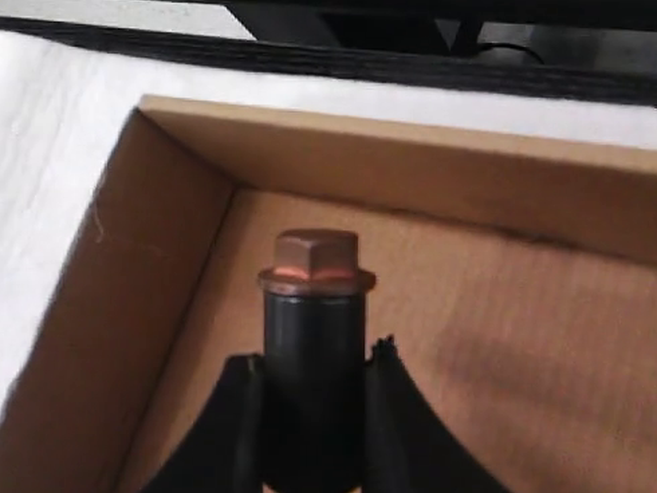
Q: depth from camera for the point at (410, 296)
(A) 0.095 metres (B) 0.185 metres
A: B
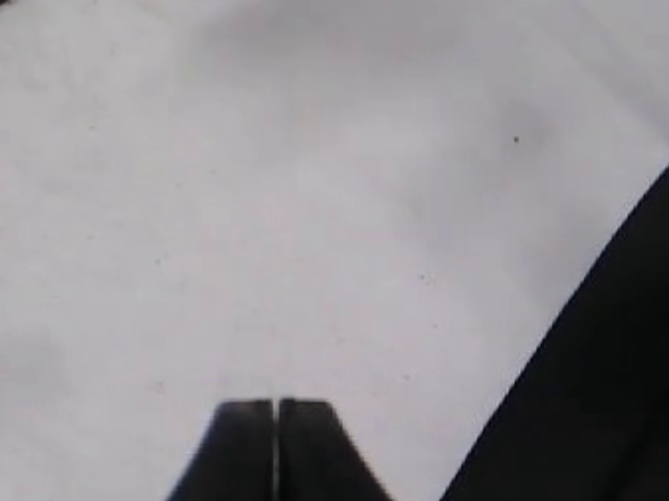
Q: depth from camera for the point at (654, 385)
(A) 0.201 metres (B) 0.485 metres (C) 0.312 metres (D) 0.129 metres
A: B
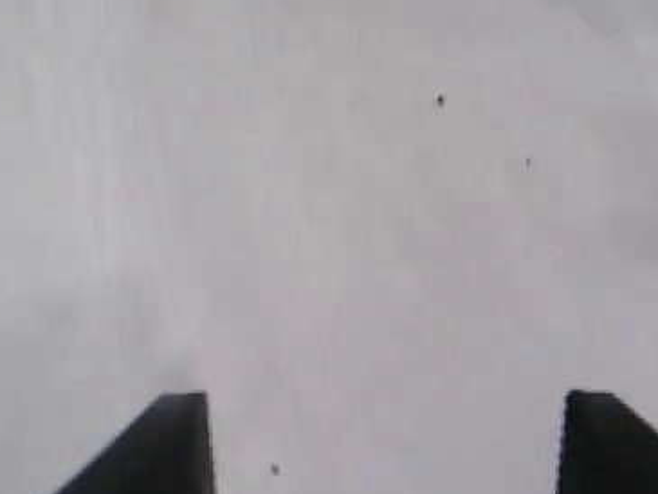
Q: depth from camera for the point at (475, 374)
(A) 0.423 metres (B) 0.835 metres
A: A
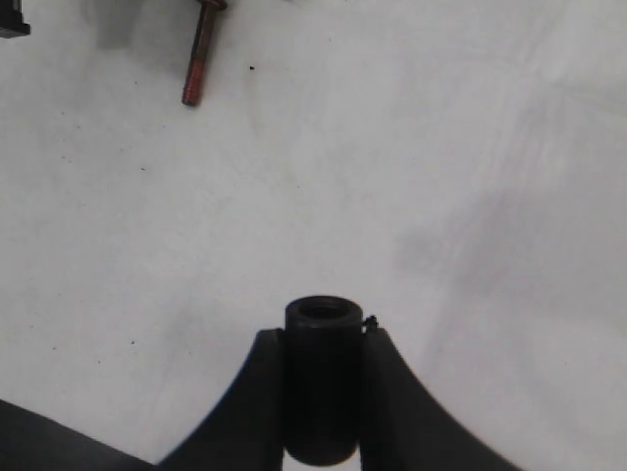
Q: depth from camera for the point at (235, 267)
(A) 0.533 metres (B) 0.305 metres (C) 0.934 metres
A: B
